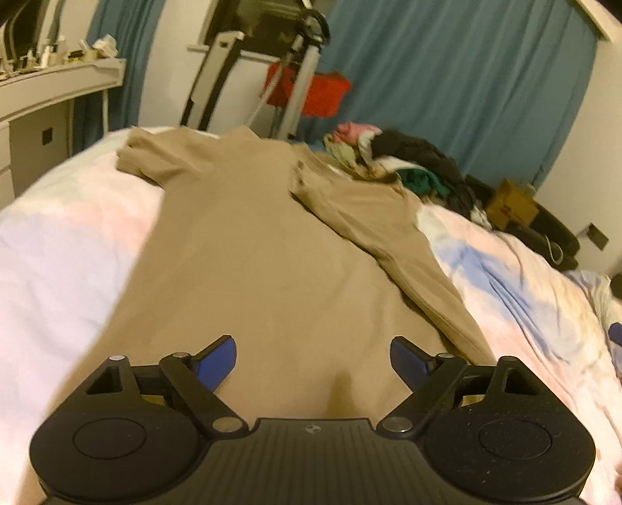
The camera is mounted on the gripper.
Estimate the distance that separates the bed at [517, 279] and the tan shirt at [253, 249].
21.2 inches
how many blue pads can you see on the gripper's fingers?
two
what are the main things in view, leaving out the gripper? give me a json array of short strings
["tan shirt", "bed with pastel bedding", "pile of clothes", "blue curtains", "white desk", "red fabric item", "black and white metal frame", "brown box"]
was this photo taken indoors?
yes, it was
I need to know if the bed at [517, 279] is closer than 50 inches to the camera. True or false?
true
